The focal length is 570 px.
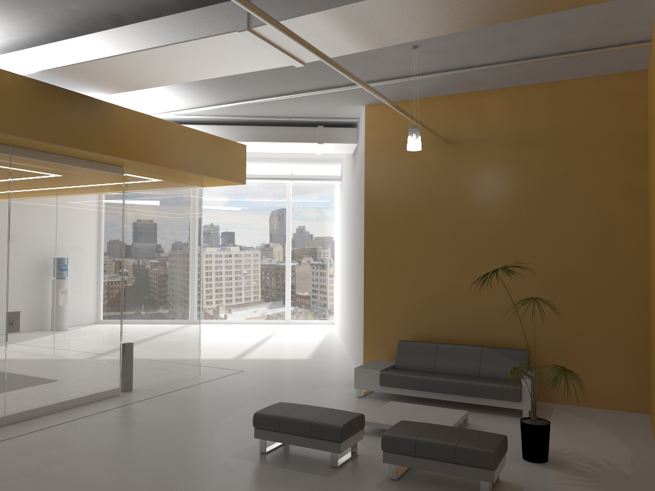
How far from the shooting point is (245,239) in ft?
56.4

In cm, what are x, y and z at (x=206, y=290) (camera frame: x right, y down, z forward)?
(-363, 136, 1710)

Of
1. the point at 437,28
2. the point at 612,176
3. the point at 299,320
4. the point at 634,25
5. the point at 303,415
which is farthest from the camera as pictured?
the point at 299,320

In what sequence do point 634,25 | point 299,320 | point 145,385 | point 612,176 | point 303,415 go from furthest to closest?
point 299,320 > point 145,385 > point 612,176 > point 634,25 > point 303,415

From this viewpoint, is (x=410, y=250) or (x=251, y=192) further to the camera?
(x=251, y=192)

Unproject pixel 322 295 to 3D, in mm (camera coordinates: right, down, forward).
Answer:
(-165, 1528, 17260)

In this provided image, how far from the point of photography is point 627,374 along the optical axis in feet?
24.5

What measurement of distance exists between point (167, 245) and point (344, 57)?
13.4 ft

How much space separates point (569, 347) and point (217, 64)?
585 cm

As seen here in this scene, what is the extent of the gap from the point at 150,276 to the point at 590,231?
6.38m

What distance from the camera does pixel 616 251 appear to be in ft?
24.8

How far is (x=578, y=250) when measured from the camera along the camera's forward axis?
7.77 m

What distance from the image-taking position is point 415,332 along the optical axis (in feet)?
28.9

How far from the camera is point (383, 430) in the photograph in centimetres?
655

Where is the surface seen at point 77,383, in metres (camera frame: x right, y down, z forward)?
(-3.30, 1.82, 7.50)

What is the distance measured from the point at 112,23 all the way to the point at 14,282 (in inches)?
127

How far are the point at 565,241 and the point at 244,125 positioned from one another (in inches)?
230

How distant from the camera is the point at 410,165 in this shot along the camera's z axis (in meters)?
8.90

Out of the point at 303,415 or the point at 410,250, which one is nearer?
the point at 303,415

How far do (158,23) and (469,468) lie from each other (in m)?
4.99

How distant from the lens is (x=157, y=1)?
18.4ft

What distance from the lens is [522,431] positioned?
563 centimetres
